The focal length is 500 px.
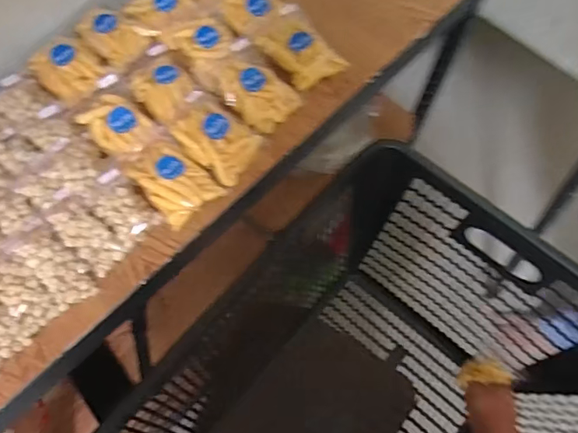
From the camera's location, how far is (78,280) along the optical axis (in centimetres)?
47.7

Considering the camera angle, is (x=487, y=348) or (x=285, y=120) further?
(x=487, y=348)

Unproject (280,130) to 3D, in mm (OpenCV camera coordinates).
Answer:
(-10, -94, 561)

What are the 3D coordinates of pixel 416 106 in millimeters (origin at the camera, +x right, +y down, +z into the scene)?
(236, -204, 954)

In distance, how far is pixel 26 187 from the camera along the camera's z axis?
49.0cm

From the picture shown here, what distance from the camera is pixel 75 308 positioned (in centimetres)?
47.5

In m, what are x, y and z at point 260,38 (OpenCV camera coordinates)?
(-0.034, -0.204, 0.588)

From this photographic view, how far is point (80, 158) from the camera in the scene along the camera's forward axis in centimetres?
51.1

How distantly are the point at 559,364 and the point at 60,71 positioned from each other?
2.367 ft

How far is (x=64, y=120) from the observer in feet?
1.763

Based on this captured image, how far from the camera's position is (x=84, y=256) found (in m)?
0.473

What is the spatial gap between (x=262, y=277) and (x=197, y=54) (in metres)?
0.399

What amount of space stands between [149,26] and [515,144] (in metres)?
1.148

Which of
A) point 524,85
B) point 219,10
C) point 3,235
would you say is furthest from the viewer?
point 524,85

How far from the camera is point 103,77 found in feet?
1.831

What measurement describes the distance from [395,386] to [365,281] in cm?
17.7

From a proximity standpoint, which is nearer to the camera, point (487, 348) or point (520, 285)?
point (520, 285)

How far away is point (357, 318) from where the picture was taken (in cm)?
84.7

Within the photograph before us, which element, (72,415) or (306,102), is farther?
(72,415)

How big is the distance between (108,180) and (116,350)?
406 millimetres

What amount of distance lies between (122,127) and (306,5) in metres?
0.273

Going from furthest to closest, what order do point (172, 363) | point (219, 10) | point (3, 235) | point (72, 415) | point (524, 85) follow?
point (524, 85)
point (72, 415)
point (219, 10)
point (172, 363)
point (3, 235)

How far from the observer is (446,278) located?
0.739m
